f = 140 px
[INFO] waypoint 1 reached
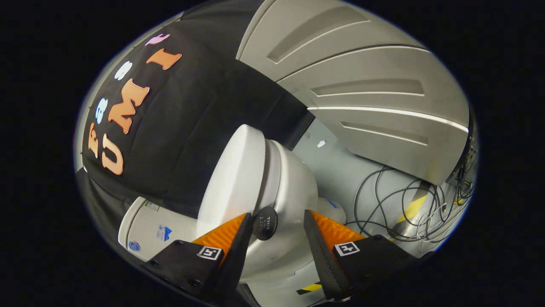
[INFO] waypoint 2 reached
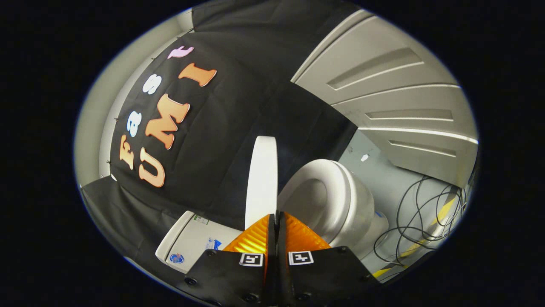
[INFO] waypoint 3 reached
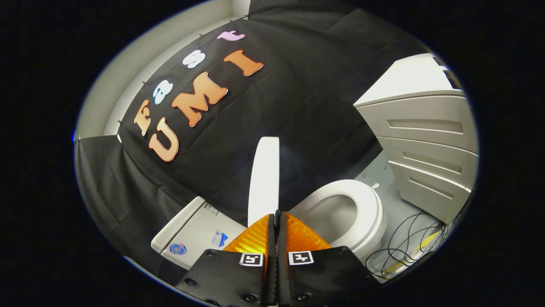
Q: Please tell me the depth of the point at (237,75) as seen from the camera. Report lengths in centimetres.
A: 80.9 cm
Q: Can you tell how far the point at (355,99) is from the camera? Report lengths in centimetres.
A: 86.6 cm
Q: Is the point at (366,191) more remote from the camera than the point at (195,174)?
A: no
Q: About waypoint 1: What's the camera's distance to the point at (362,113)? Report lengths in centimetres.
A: 22.1 cm
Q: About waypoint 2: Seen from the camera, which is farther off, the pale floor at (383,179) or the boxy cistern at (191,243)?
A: the pale floor
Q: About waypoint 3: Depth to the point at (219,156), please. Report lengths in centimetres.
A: 94.8 cm
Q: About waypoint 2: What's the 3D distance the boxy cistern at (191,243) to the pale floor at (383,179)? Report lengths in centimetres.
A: 88.8 cm
